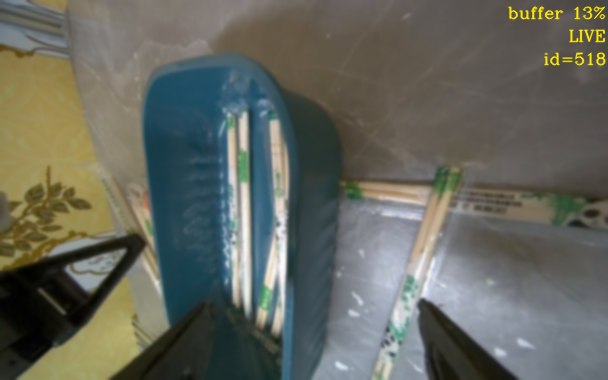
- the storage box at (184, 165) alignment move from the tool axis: Left: 11.1 centimetres, then up: 2.1 centimetres
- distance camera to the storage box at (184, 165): 19.2 centimetres
